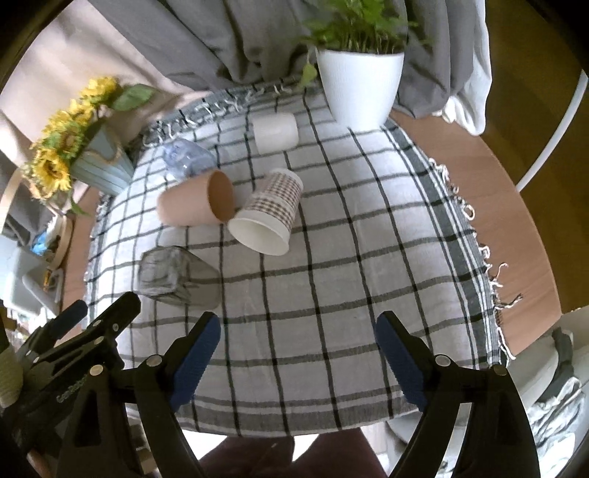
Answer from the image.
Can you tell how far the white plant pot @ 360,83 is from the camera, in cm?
approx. 25 cm
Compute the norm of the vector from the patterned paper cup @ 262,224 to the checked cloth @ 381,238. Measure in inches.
approx. 6 in
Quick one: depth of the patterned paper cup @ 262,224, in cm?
approx. 24 cm
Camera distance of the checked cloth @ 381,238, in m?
approx. 0.27 m
